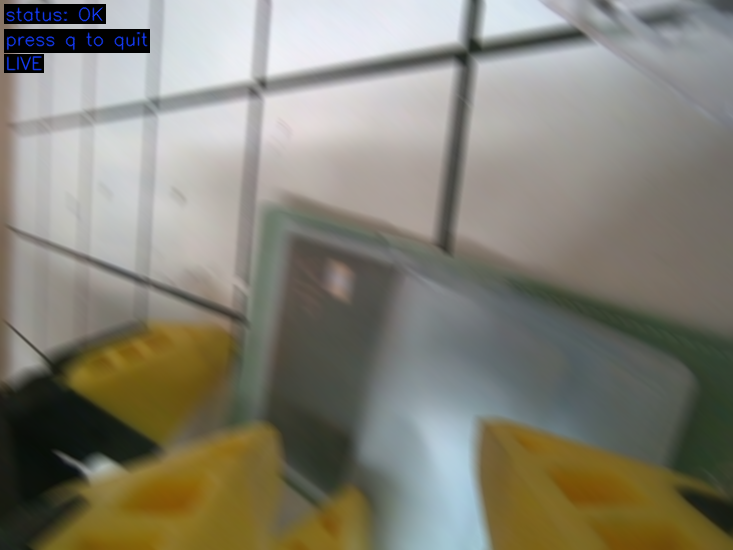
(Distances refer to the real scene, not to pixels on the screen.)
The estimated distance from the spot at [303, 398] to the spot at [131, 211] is 18.2 cm.
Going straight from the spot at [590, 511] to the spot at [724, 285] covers 6.3 cm.
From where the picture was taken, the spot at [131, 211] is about 27.4 cm away.
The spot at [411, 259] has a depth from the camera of 14.0 cm.
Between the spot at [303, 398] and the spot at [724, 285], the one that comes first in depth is the spot at [724, 285].
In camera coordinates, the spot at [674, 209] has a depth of 9.8 cm.
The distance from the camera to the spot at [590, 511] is 5.8 cm.
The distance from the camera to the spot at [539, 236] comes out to 11.7 cm.
